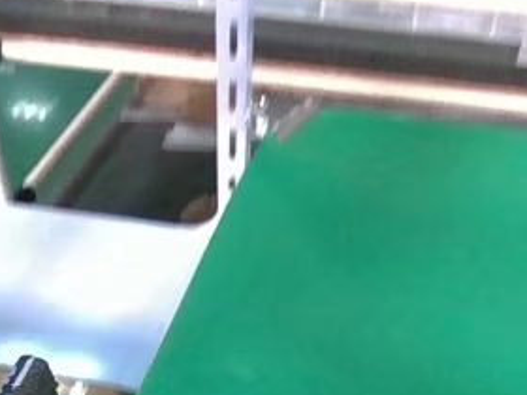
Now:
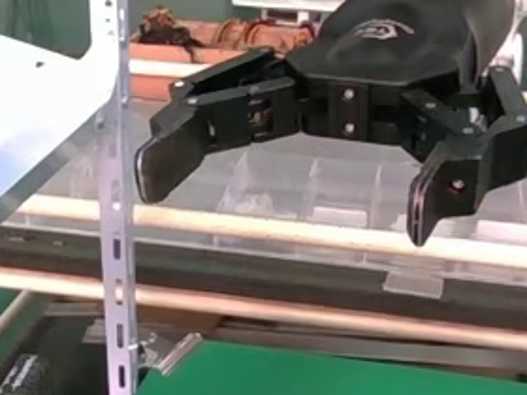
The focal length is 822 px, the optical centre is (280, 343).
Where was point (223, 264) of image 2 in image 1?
[330, 35]
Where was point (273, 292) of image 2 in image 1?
[389, 65]
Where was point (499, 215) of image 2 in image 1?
out of view
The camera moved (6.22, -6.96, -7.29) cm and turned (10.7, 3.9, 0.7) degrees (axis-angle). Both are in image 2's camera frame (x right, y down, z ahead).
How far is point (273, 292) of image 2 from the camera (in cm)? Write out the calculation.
In image 1: (389, 65)
Lens distortion: small
Without the rotation = (389, 65) rotated by (-10.7, -3.9, -0.7) degrees = (327, 228)
Parallax in y = 228 - 292 = -64 px
Pixels from centre = 228 - 343 = -115 px
Depth = (focal length × move down - pixels from centre × move ahead) / parallax = (822 × (-6.96) - (-115) × (-7.29)) / (-64) = (-5721.12 - 838.35) / (-64) = -6559.47 / (-64) = 102.5 cm
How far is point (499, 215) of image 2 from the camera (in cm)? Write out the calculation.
In image 1: out of view, so can't triangulate
Depth by eye ≈ 105.1 cm
